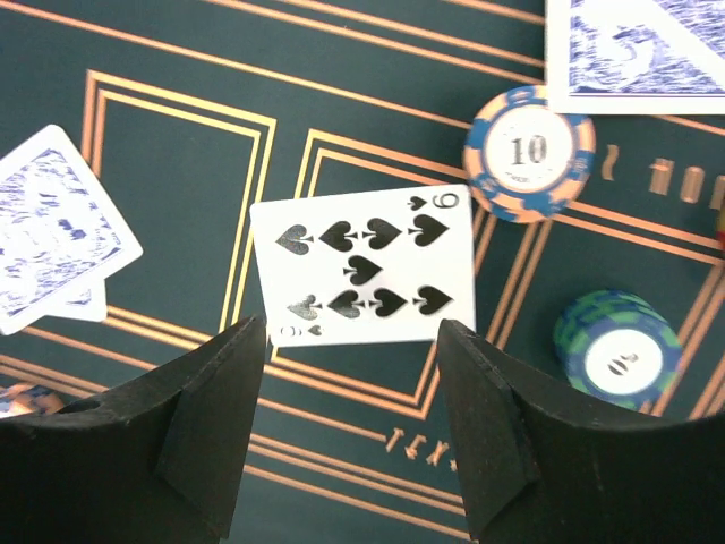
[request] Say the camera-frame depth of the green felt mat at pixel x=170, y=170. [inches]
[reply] Roughly 7.2 in.
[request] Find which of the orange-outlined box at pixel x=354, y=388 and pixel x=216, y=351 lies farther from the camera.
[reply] The orange-outlined box at pixel x=354, y=388.
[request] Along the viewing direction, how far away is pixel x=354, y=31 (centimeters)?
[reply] Roughly 16.1 cm.
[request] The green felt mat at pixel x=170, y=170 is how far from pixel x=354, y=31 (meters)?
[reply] Roughly 0.091 m.
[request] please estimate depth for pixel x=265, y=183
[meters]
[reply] Roughly 0.180 m.
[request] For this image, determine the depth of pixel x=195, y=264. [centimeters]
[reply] Roughly 19.3 cm.
